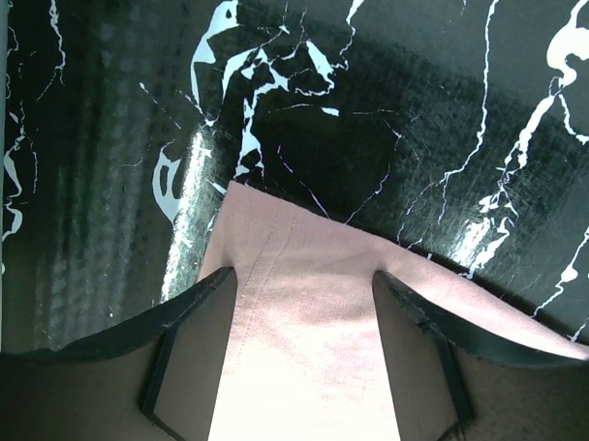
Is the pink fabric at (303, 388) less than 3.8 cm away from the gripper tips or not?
no
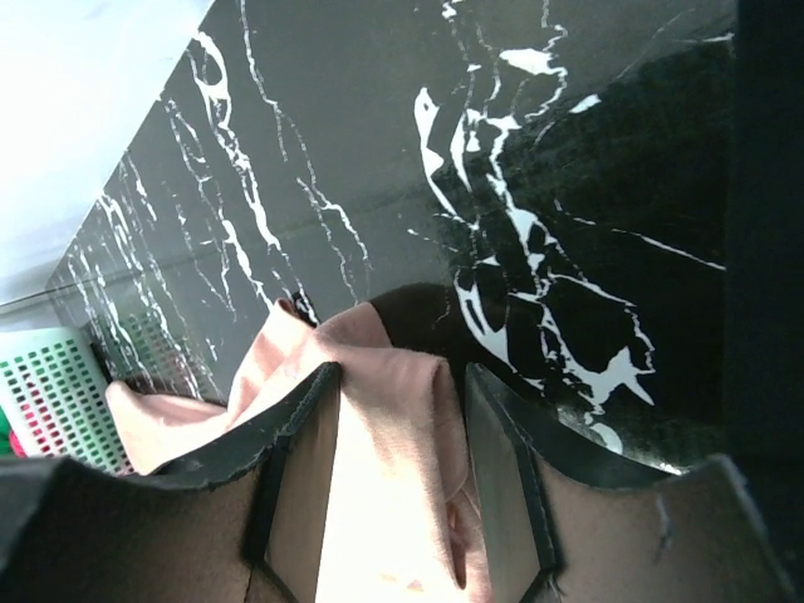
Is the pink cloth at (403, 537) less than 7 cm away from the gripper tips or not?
yes
